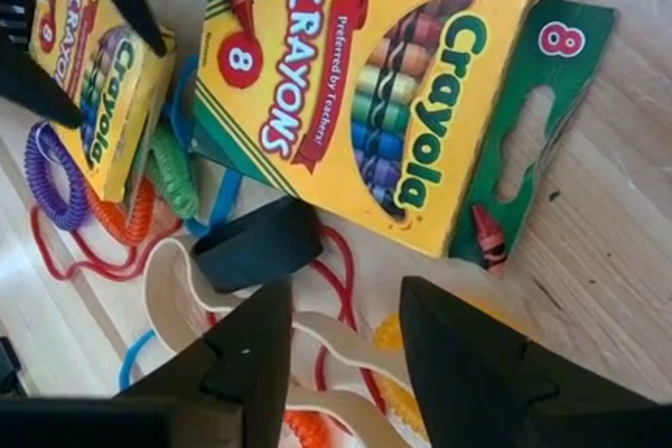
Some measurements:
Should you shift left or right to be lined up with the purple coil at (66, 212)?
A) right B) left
B

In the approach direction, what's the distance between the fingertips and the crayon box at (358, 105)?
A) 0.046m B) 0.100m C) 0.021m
A

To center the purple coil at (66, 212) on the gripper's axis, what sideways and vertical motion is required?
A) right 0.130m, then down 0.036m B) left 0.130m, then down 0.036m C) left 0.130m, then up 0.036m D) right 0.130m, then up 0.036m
B

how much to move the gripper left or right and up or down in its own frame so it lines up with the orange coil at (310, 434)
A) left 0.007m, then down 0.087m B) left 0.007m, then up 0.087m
A

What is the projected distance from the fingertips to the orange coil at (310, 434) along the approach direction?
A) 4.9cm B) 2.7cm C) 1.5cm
A

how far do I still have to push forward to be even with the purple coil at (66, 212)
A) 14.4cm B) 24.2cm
A

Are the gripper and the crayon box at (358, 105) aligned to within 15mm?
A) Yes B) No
B

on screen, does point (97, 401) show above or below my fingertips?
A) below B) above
A

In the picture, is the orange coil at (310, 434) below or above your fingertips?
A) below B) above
A

